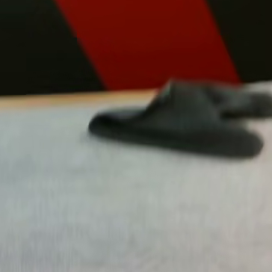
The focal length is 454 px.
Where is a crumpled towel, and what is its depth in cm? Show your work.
Location: (186, 123)
Opposite edges: (182, 151), (190, 81)
Size in the image = √((190 - 182)² + (151 - 81)²) = 70 px
Real size ≈ 9.5 cm
Depth = focal length · real size / size in the image = 454 · 9.5 / 70 = 61.6 cm
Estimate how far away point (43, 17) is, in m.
1.058
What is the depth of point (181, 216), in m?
0.518
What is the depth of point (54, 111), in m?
0.750
